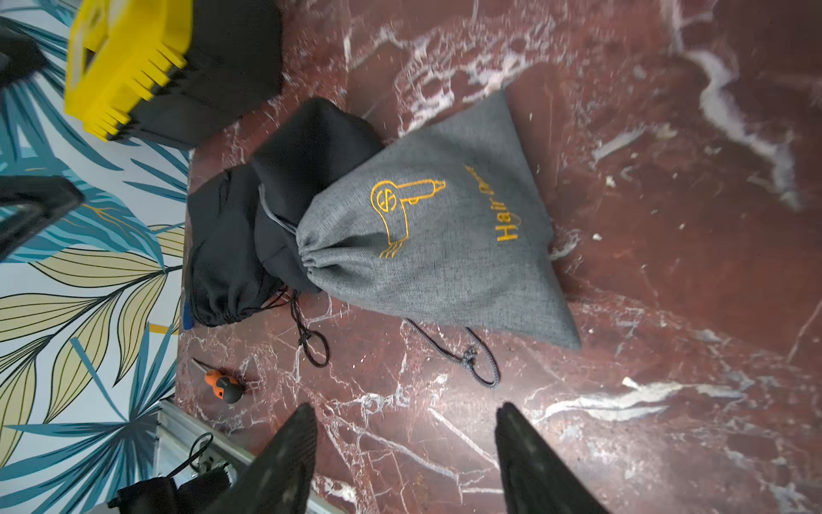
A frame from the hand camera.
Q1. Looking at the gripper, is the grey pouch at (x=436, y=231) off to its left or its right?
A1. Right.

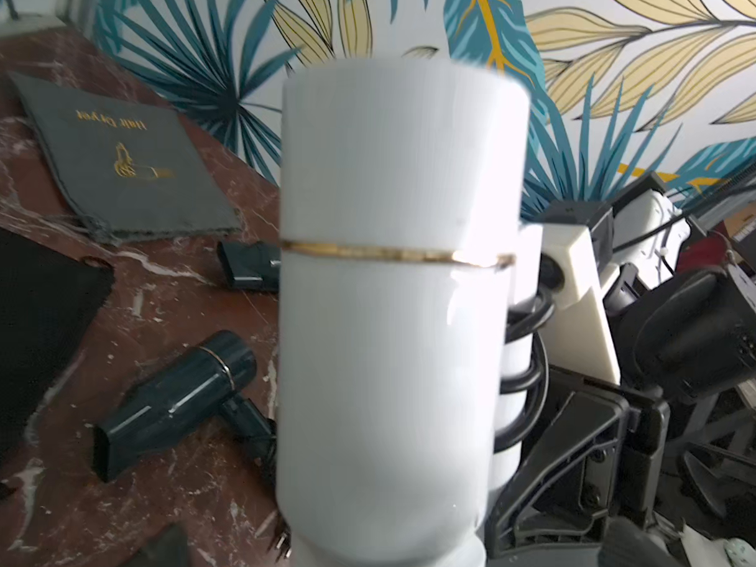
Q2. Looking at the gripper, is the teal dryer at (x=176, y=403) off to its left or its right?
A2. Left.

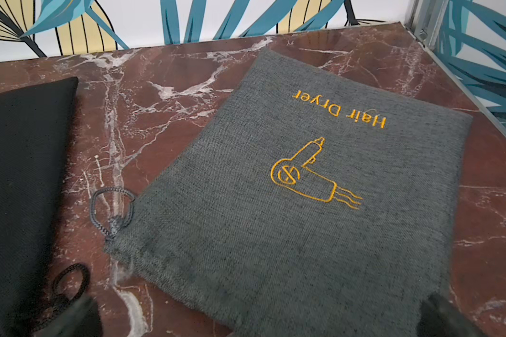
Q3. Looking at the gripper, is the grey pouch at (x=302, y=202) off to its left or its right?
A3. Right.

